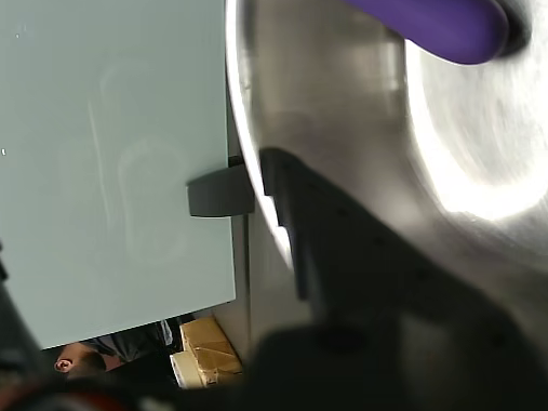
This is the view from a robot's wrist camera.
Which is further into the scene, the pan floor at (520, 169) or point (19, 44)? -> point (19, 44)
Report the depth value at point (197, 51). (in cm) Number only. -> 41.4
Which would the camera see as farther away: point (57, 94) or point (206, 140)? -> point (206, 140)
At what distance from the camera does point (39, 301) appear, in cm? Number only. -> 45.4
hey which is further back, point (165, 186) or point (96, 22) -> point (165, 186)
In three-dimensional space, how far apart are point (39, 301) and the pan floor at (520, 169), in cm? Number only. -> 47.3
